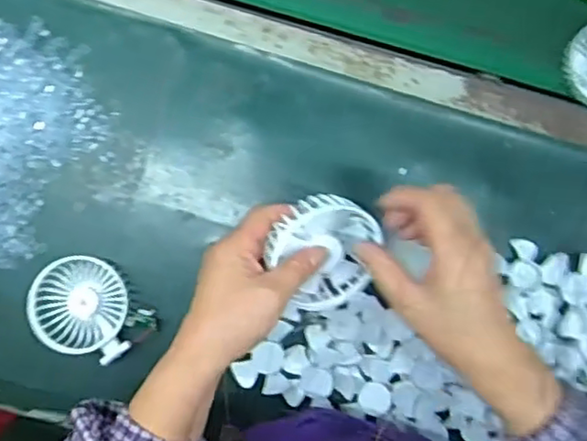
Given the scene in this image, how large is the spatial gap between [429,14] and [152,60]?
34.0 centimetres

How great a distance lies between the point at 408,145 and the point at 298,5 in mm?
271

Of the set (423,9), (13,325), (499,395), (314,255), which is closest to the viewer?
(499,395)

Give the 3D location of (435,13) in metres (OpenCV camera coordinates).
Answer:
(0.171, -0.249, 0.745)

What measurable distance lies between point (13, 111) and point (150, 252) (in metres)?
0.19

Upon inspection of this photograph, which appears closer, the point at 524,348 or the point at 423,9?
the point at 524,348

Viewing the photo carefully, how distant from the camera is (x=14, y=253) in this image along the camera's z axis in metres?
0.62

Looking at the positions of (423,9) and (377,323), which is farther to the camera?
(423,9)

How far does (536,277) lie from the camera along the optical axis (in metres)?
0.64

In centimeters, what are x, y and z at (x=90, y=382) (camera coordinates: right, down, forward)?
(-19.4, 15.4, 61.0)

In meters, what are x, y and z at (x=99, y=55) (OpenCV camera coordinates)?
(-0.196, -0.166, 0.622)

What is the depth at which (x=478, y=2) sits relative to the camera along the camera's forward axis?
73.0 cm

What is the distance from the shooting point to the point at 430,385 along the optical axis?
63.5 centimetres

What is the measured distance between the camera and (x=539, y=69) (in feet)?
2.22

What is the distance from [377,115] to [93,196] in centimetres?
29.8

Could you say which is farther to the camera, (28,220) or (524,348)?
(28,220)

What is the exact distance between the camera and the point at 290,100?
0.64 m

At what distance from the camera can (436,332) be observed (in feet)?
1.38

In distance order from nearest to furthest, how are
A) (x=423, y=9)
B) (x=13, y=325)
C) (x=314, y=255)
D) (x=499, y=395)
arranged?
(x=499, y=395) → (x=314, y=255) → (x=13, y=325) → (x=423, y=9)

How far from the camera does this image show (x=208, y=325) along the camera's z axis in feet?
1.42

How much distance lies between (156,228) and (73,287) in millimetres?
96

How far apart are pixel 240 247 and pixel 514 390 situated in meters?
0.20

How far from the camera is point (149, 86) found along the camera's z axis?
0.64 meters
